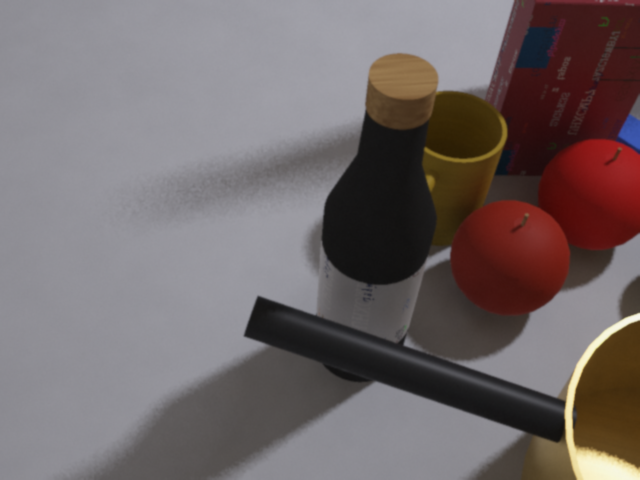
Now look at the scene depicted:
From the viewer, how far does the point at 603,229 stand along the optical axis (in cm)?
50.4

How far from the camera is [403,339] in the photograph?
1.506 ft

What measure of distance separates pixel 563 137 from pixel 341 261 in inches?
10.45

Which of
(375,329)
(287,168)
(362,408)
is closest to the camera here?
(375,329)

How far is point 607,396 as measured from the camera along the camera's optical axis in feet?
1.553

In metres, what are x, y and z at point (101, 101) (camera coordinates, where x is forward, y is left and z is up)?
(0.626, 0.188, 0.119)

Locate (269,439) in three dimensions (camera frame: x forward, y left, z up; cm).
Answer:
(45.0, 3.1, -12.3)

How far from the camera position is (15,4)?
0.702 metres

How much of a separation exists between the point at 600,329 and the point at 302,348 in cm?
25.2

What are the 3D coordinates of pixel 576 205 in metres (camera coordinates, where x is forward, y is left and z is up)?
(0.503, -0.177, 0.024)

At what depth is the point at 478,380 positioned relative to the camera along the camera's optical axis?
366 mm

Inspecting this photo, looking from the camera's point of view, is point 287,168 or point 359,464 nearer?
point 359,464

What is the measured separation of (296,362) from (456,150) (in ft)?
0.672

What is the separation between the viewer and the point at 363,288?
38.9cm

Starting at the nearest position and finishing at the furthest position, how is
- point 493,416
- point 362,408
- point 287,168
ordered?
point 493,416 < point 362,408 < point 287,168

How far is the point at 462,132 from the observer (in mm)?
540

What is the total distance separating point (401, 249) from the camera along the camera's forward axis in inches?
14.36

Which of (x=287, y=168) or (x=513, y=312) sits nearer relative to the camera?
(x=513, y=312)

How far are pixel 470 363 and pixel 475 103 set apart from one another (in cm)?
18.1

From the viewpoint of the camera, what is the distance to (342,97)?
2.105 feet

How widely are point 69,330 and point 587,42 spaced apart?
39.8 centimetres

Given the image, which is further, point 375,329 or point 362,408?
point 362,408

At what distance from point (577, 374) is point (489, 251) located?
10.9cm
